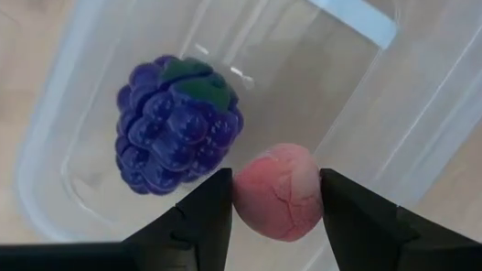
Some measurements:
Prompt: If the image is rotated 180 degrees, which side of the purple berry does the small pink fruit at x=279, y=205 end up on: right or left?
Response: Left

Prompt: In a copy of this image mirrored top-to-bottom, is the small pink fruit at x=279, y=205 to the left or right of the purple berry?
Response: Right

